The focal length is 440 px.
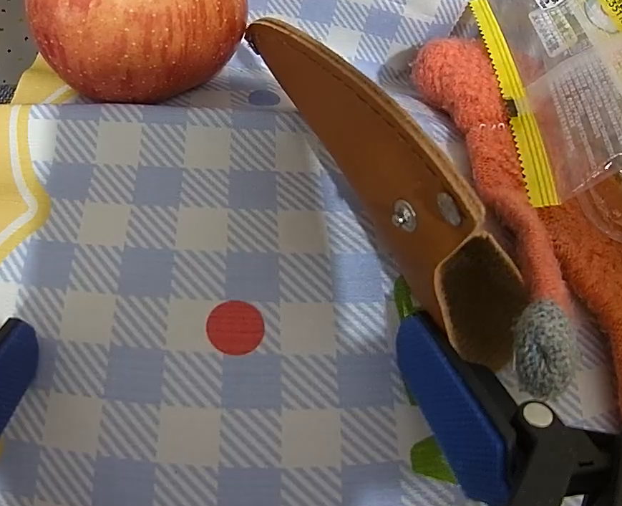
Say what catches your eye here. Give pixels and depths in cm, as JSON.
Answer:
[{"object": "checked tablecloth", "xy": [187, 220], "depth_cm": 13.0}]

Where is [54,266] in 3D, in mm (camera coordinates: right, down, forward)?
(-74, 6, 113)

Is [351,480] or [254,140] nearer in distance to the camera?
[351,480]

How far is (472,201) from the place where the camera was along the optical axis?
0.088 meters

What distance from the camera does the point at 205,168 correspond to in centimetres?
13.9

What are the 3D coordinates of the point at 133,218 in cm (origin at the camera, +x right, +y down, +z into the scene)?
(-5.4, -1.0, 12.6)

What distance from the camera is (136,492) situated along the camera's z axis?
91 mm

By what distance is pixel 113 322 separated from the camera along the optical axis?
11.0cm

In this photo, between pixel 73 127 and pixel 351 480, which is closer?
pixel 351 480

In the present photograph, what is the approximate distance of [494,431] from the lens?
0.076 m

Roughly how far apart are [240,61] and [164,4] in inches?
2.89

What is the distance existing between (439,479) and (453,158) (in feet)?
0.370

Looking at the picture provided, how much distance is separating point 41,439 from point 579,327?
0.167m

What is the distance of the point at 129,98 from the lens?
141 millimetres

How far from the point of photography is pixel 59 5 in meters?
0.108

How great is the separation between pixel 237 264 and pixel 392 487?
77 millimetres

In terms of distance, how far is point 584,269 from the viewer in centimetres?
13.1

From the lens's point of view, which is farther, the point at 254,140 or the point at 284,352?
the point at 254,140
